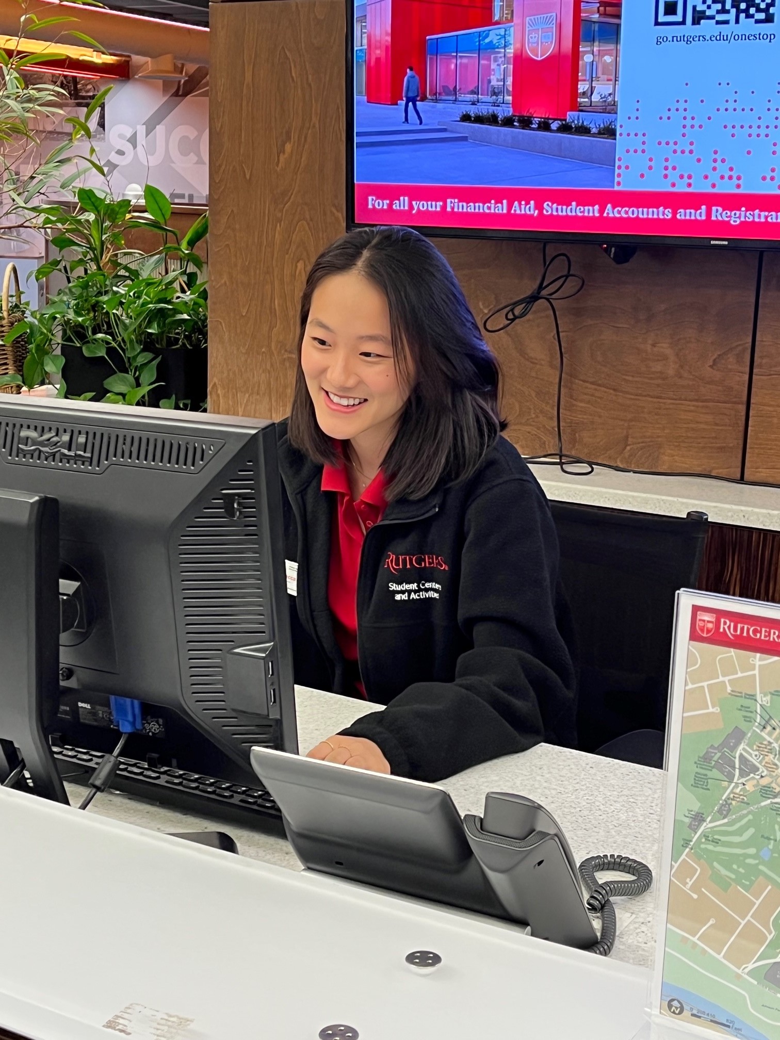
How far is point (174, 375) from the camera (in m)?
3.023
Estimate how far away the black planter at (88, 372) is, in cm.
293.6
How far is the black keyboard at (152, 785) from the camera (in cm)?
114.0
